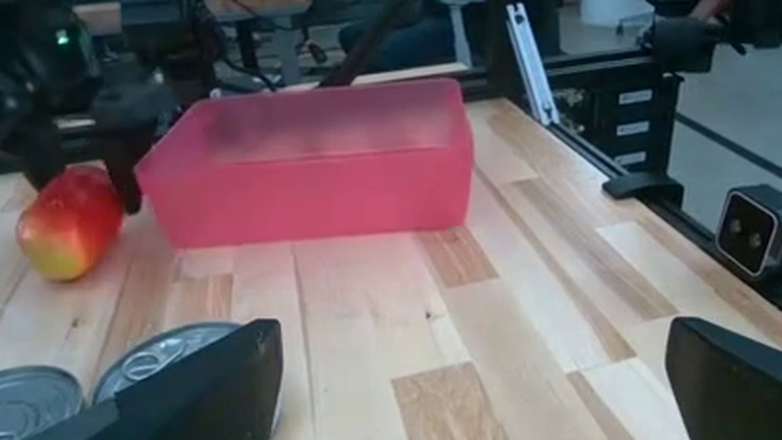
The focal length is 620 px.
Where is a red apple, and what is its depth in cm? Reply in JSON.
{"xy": [69, 224], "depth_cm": 42.8}
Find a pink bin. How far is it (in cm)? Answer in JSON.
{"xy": [321, 164], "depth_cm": 43.5}
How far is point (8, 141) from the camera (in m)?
0.457
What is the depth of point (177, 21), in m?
0.599
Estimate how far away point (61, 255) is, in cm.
43.0
